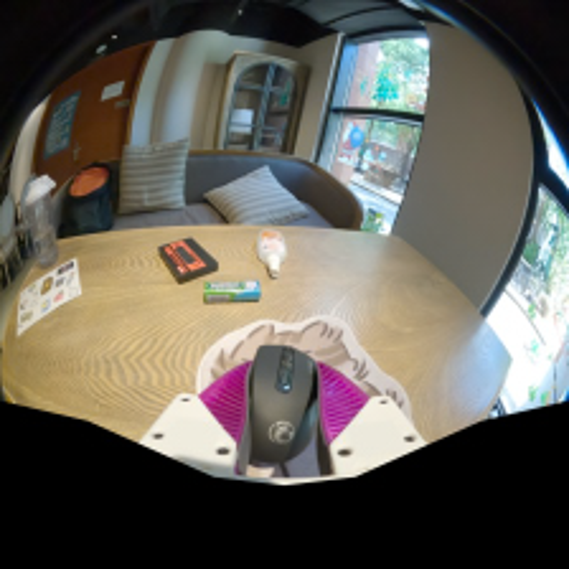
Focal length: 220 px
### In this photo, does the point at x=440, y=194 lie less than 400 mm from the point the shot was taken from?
no

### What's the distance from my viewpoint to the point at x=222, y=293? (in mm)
324 mm

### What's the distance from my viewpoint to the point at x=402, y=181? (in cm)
119.3 cm

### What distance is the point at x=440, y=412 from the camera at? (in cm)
21.7 cm

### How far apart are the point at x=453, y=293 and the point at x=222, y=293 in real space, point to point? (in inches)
24.2 in

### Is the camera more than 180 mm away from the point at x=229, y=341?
yes

